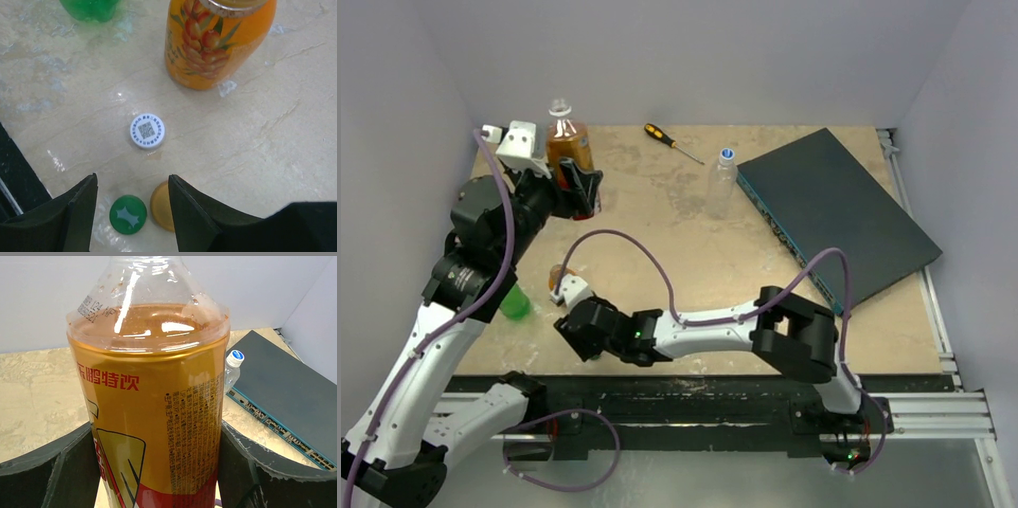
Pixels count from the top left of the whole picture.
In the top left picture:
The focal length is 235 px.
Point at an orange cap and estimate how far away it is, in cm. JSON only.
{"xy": [160, 204], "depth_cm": 18.4}
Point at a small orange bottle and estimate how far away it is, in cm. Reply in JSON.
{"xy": [215, 42], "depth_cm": 12.9}
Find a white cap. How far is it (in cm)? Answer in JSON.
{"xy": [147, 131], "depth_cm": 19.4}
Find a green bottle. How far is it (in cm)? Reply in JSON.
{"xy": [89, 5], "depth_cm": 20.0}
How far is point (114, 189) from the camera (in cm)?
20.0
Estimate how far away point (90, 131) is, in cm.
21.0
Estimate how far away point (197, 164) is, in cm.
19.8
